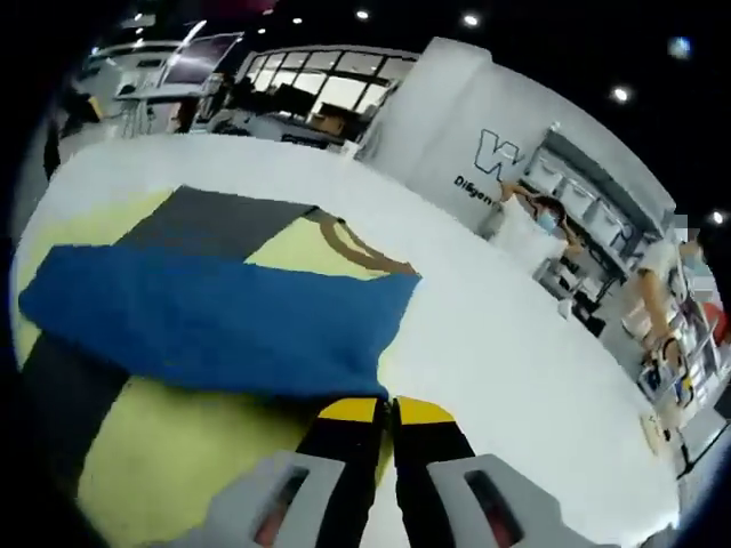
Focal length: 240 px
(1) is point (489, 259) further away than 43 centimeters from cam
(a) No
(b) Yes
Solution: (b) Yes
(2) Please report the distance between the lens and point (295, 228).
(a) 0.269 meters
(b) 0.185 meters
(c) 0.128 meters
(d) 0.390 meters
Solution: (a) 0.269 meters
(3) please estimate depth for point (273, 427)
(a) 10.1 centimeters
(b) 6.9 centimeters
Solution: (a) 10.1 centimeters
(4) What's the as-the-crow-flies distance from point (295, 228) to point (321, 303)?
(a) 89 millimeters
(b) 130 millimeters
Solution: (b) 130 millimeters
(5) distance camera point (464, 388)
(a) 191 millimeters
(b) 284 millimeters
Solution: (a) 191 millimeters
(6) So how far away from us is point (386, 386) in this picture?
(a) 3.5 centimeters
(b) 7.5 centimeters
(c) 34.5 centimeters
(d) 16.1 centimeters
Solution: (d) 16.1 centimeters
